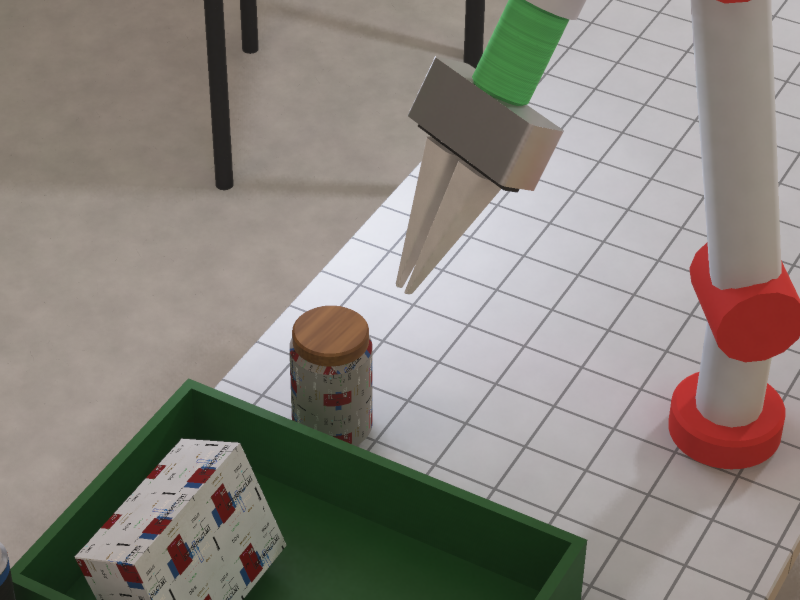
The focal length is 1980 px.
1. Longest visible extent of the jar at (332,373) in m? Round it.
Approx. 0.1 meters.
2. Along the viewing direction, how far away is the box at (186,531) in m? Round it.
Approx. 1.5 meters.
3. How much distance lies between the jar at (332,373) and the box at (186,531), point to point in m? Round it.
Approx. 0.2 meters.
